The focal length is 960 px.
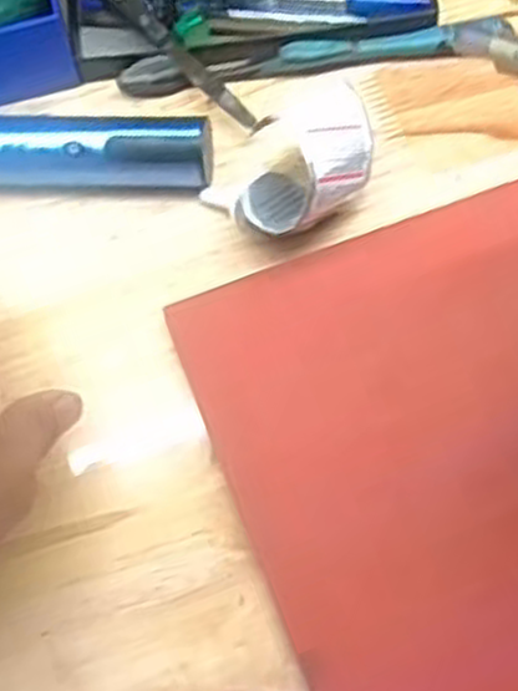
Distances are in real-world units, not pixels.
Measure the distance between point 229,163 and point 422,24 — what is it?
11.4 centimetres

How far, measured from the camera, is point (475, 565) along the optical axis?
0.340m

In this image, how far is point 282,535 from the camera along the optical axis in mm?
342

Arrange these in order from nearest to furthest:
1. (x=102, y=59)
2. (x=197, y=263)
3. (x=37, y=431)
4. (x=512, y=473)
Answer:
(x=37, y=431) → (x=512, y=473) → (x=197, y=263) → (x=102, y=59)

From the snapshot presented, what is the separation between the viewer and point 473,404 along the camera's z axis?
363mm

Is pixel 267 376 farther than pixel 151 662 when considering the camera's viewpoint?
Yes

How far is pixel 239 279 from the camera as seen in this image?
0.398m

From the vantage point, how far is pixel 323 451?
0.356 m

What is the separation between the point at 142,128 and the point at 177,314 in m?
0.081

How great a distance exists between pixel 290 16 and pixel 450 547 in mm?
262

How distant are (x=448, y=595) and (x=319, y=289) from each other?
13.1cm

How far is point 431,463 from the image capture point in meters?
0.354

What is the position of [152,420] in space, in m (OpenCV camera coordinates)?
(-0.041, 0.029, 0.374)

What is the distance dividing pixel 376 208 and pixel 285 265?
0.047 m

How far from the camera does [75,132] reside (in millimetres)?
406

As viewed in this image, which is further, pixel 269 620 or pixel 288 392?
pixel 288 392

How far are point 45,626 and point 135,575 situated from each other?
0.035 m

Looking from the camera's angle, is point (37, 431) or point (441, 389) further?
point (441, 389)

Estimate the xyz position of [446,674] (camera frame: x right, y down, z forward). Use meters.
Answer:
(0.065, 0.113, 0.325)

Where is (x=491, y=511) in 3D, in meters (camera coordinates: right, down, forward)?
(0.085, 0.061, 0.349)

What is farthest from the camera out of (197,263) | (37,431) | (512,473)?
(197,263)

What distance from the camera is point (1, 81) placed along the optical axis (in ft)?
1.456

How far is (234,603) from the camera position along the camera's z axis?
335mm
